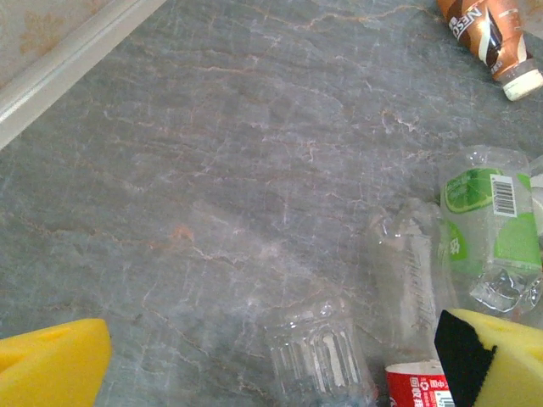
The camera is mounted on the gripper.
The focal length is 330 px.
From where this photo was taken, how far away is pixel (410, 207) in m? Just the number. Answer: 0.25
I'm checking: the green-label bottle @ (492, 225) further than 0.33 m from the camera? Yes or no? Answer: No.
How far is the green-label bottle @ (492, 225) from pixel (302, 323) in m? Just the number. Answer: 0.16
What distance separates pixel (489, 303) from the camera in m? Just the number. Answer: 0.23
How far apart, point to point, are pixel (410, 207) and pixel (148, 95) in m? Just the number. Answer: 0.26
Find the distance between pixel (148, 95) and the camera. [m] Just the number. Answer: 0.32
Tell me: pixel (35, 223) or pixel (329, 372), which is nearer the camera? Answer: pixel (329, 372)
